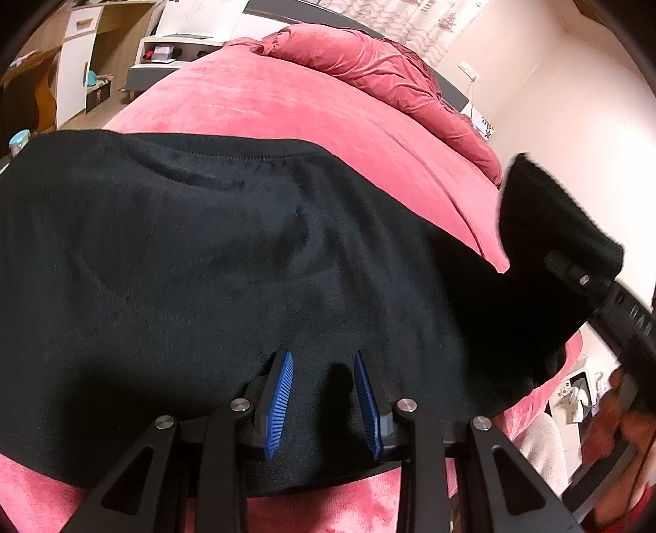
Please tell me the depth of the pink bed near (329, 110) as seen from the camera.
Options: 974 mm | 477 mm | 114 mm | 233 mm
477 mm
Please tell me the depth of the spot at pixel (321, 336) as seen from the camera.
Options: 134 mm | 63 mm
134 mm
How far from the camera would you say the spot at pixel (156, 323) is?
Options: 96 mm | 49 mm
96 mm
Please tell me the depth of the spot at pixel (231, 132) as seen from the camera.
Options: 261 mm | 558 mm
261 mm
